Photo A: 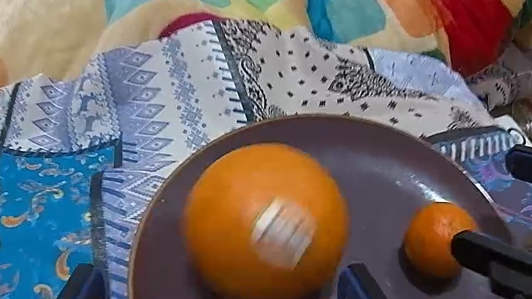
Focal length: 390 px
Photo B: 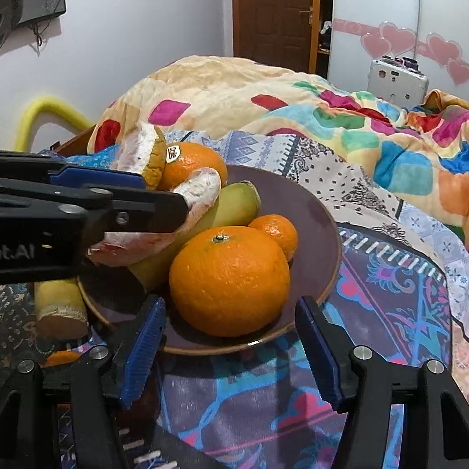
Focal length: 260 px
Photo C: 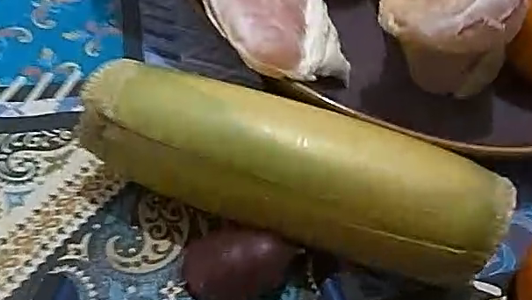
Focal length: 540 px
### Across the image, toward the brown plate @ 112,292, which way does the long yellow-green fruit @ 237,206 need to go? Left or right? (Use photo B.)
left

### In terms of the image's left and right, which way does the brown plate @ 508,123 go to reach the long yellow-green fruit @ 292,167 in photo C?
left

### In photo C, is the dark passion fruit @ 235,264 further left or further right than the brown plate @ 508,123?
left

